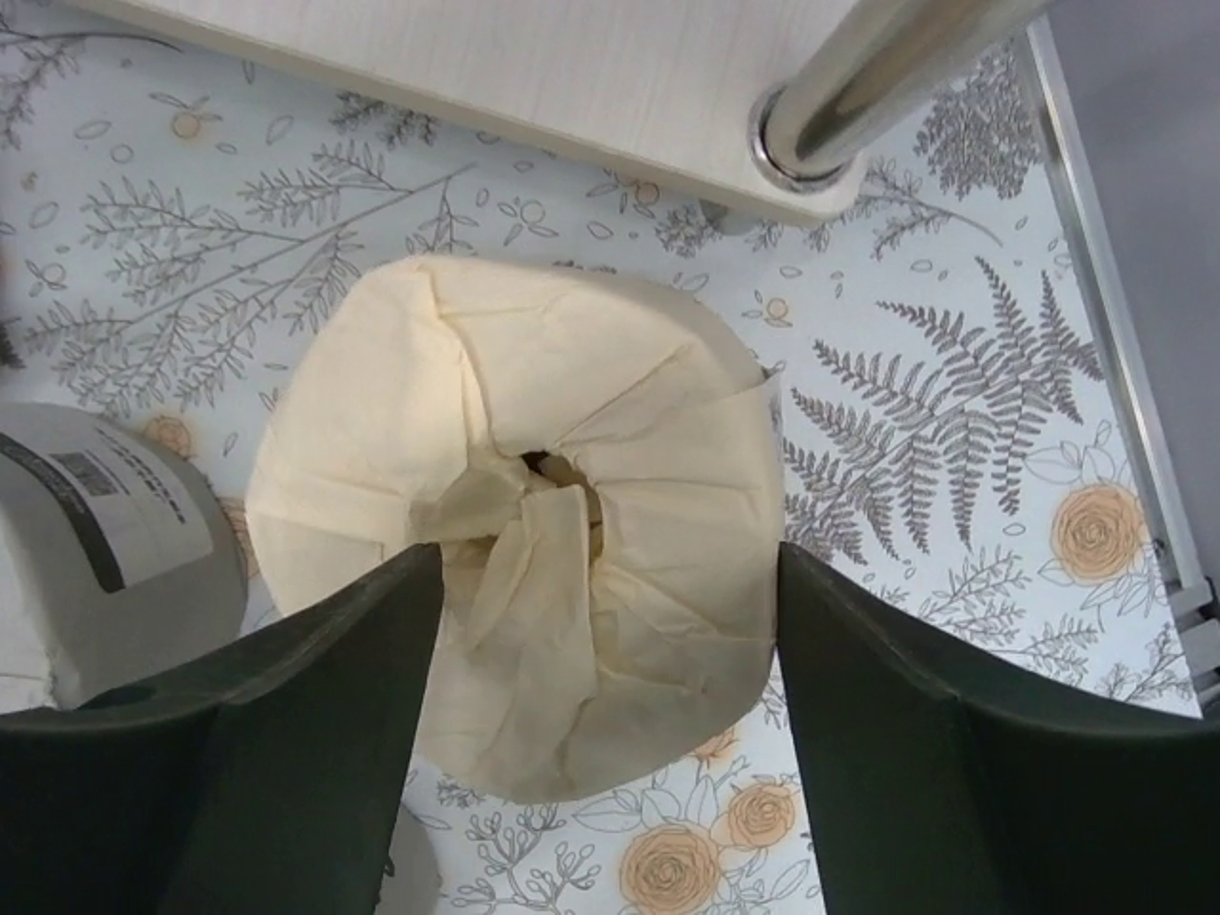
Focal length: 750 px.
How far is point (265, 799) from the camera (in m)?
0.075
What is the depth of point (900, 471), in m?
0.285
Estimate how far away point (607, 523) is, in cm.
14.4
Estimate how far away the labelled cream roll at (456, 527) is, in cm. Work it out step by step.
Physical size ≈ 10.9 cm
Endpoints: (248, 511), (776, 552)
Apparent size = sqrt((776 - 248)^2 + (552 - 511)^2) = 530 px
Depth = focal length * physical size / apparent size = 750 * 10.9 / 530 = 15.4 cm
